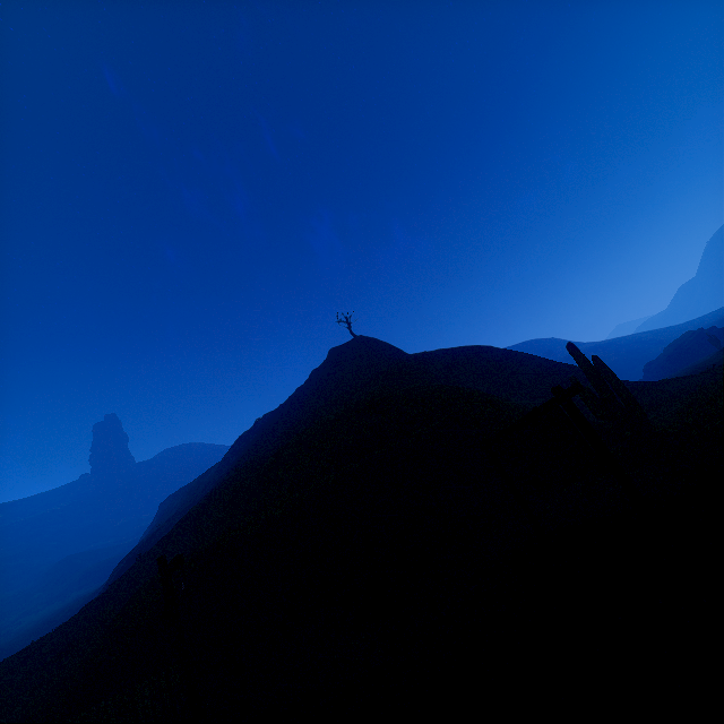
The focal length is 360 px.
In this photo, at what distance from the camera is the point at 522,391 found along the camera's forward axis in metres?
27.6

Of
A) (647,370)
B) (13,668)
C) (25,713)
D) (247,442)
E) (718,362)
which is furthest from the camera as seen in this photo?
(647,370)

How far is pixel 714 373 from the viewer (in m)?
21.7

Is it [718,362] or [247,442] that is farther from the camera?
[247,442]

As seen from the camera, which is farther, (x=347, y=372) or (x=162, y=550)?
(x=347, y=372)

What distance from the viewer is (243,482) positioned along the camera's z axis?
65.2ft

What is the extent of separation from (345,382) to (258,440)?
11231 mm

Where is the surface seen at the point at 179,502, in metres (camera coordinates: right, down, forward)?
(-28.70, 22.13, 56.88)

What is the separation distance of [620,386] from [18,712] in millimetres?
27631

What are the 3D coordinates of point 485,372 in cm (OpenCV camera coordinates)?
(1094, 95, 3197)

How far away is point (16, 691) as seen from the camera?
1722 centimetres

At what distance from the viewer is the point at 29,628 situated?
61.7m

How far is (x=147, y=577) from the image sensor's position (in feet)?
74.0

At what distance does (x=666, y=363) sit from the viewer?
6825 centimetres

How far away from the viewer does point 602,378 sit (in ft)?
44.2

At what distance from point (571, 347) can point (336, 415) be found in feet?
34.5

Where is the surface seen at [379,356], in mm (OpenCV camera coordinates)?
(1880, -546, 38812)

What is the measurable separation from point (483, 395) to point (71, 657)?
23383 millimetres

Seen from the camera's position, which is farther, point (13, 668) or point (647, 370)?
point (647, 370)

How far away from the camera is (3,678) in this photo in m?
18.8

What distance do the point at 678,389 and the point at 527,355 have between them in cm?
1239

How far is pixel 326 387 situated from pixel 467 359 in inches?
603

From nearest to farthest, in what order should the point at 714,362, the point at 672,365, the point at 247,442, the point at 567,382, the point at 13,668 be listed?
the point at 13,668
the point at 567,382
the point at 714,362
the point at 247,442
the point at 672,365
